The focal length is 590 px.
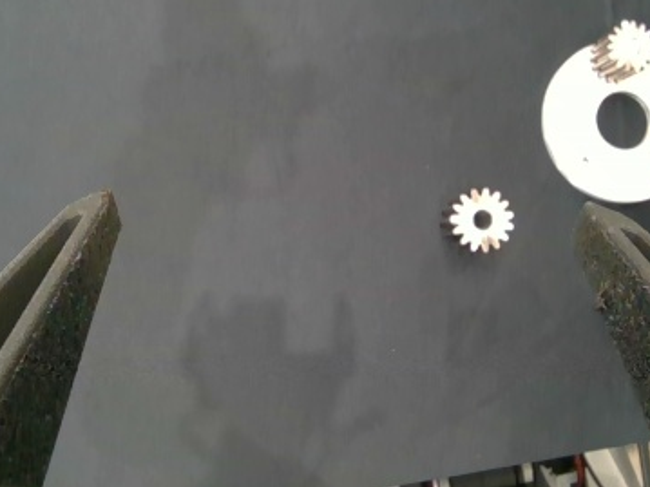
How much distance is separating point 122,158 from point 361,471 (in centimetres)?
31.6

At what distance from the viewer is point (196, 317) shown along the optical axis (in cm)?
46.6

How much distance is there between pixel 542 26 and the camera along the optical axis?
51.4 centimetres

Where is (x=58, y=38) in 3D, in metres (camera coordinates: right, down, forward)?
(-0.217, -0.167, 0.464)

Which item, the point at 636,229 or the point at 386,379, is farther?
the point at 386,379

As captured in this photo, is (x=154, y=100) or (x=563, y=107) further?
(x=563, y=107)

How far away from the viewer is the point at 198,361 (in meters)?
0.46

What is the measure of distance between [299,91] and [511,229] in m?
0.21

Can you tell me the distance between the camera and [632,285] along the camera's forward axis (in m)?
0.11

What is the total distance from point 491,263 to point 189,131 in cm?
27.2

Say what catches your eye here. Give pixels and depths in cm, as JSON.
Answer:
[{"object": "larger gear", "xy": [484, 219], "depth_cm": 47.3}, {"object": "white disc", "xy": [589, 154], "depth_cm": 50.9}]

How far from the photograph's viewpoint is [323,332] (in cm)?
47.7

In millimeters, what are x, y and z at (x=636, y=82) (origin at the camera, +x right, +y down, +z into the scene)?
(269, -140, 515)

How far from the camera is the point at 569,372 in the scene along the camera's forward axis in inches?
19.60

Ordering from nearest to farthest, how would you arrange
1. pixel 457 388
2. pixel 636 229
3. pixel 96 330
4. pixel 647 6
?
pixel 636 229 < pixel 96 330 < pixel 457 388 < pixel 647 6

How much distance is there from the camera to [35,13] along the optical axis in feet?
1.52

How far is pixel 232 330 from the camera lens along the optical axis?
1.539 feet

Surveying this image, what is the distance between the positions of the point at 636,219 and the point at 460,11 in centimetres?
23.4
